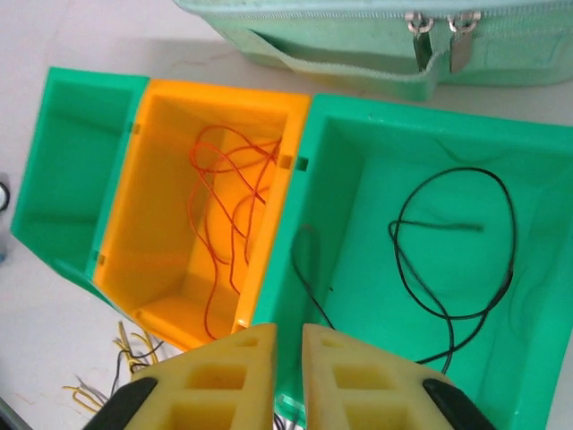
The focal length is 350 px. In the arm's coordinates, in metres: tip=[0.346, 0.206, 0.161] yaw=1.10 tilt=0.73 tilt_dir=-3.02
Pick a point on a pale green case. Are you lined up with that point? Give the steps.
Pale green case: at (397, 48)
Going straight down, the gripper lands at: (389, 294)
Error right in the picture ≈ 0.019 m
Error up in the picture ≈ 0.124 m
Picture right, in the arm's axes = (cos(yaw), sin(yaw)) = (cos(1.10), sin(1.10)) = (0.454, 0.891)
Picture up, in the arm's axes = (-sin(yaw), cos(yaw)) = (-0.891, 0.454)
Move = error right × picture right + error up × picture up = 0.019 × (0.454, 0.891) + 0.124 × (-0.891, 0.454) = (-0.102, 0.073) m
Target = tip + move = (0.346, 0.206) + (-0.102, 0.073) = (0.244, 0.279) m
Distance to move = √((-0.102)² + 0.073²) = 0.125 m
Lined up (within 0.02 m)? 0.125 ≥ 0.02, so no
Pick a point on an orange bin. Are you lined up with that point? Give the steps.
Orange bin: at (209, 161)
Going straight down, the gripper lands at: (389, 294)
Error right in the picture ≈ -0.134 m
Error up in the picture ≈ 0.097 m
Picture right, in the arm's axes = (cos(yaw), sin(yaw)) = (cos(1.10), sin(1.10)) = (0.454, 0.891)
Picture up, in the arm's axes = (-sin(yaw), cos(yaw)) = (-0.891, 0.454)
Move = error right × picture right + error up × picture up = -0.134 × (0.454, 0.891) + 0.097 × (-0.891, 0.454) = (-0.147, -0.075) m
Target = tip + move = (0.346, 0.206) + (-0.147, -0.075) = (0.199, 0.131) m
Distance to move = √((-0.147)² + (-0.075)²) = 0.165 m
Lined up (within 0.02 m)? 0.165 ≥ 0.02, so no
